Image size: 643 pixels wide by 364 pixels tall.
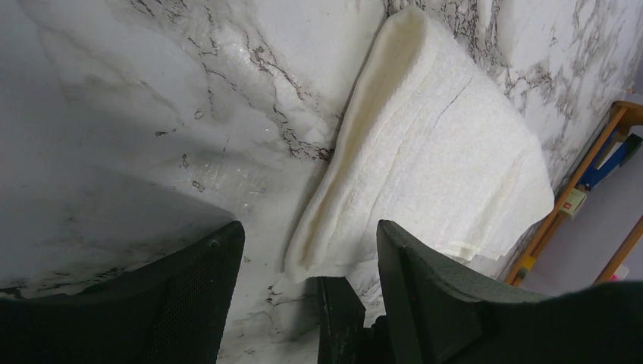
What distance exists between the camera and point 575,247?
82.9cm

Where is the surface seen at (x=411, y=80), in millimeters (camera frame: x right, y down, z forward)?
(40, -49, 150)

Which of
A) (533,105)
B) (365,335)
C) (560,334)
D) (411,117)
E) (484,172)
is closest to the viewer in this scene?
(560,334)

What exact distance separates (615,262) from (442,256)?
0.78 metres

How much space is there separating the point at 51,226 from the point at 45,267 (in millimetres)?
15

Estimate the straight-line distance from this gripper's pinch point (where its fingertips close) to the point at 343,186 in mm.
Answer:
32

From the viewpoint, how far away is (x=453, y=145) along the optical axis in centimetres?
23.1

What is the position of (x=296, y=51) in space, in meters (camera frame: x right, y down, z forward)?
(-0.011, -0.052, 0.127)

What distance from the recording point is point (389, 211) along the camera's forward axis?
0.709 feet

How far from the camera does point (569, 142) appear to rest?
571 mm

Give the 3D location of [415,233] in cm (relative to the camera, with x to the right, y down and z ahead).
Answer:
(7.4, 3.8, 26.7)

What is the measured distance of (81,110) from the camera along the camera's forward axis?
0.09 meters

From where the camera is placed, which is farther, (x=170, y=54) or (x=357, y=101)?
(x=357, y=101)

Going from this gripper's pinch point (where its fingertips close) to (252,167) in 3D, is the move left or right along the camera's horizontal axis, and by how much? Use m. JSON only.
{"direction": "left", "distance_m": 0.023}

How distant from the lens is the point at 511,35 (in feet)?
0.78

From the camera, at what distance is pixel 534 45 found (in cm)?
27.5

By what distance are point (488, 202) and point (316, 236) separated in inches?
10.16

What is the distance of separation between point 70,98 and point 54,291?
66mm

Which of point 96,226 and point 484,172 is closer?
point 96,226

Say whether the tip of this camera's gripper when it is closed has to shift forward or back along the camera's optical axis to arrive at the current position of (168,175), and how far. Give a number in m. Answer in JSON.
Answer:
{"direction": "back", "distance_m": 0.033}

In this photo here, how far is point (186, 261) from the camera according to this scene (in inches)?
3.71

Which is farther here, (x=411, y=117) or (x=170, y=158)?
(x=411, y=117)

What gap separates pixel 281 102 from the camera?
0.13 metres

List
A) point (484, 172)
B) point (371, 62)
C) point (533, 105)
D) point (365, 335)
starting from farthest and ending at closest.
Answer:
point (533, 105)
point (484, 172)
point (365, 335)
point (371, 62)

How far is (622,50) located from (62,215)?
0.70 m

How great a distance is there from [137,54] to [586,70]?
522 mm

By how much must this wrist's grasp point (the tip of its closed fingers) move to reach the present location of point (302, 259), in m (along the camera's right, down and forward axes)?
(-0.005, 0.023, 0.035)
